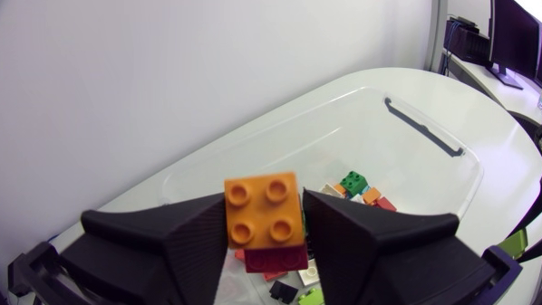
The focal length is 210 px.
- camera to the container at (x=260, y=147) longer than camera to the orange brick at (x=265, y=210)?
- yes
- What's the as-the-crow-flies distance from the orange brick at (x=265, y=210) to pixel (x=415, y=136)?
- 21.5 cm
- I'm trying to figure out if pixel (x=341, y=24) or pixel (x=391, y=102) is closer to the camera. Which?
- pixel (x=391, y=102)
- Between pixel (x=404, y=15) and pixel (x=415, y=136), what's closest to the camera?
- pixel (x=415, y=136)
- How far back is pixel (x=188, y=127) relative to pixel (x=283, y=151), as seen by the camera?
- 21.8 cm
